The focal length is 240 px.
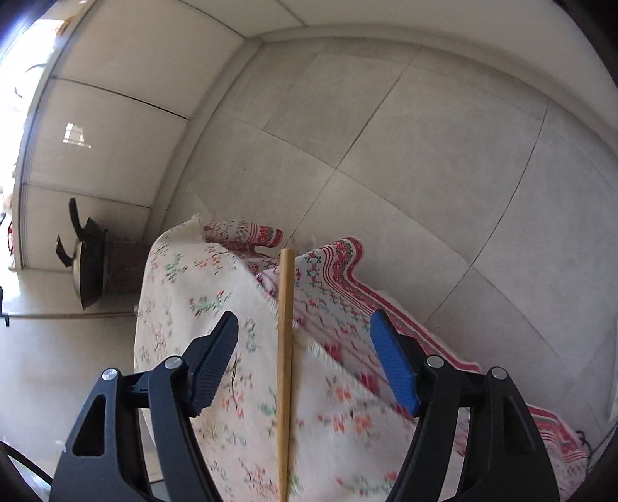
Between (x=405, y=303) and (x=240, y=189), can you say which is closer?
(x=405, y=303)

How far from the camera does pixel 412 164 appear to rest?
1.142 ft

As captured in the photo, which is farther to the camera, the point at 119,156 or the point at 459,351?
the point at 119,156

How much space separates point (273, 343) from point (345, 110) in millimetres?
479

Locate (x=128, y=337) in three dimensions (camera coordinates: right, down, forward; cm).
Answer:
(-71.6, 33.3, 72.6)

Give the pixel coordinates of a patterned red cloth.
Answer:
[347,293]

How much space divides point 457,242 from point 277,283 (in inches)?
11.02

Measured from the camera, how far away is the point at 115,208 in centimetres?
73.2

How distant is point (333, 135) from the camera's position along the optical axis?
17.71 inches

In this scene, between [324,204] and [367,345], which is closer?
[367,345]

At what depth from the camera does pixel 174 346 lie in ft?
0.701

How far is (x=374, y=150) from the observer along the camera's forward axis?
39.3 cm

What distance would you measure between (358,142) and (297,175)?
6.07 inches

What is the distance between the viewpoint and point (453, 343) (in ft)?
0.952

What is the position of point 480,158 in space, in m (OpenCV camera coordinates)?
(0.276, -0.153, 0.275)

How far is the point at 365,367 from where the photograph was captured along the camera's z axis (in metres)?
0.123

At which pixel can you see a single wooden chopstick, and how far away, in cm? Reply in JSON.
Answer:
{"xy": [286, 347], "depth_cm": 12.5}

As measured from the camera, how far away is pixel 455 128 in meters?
0.299

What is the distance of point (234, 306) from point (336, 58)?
63.7 cm
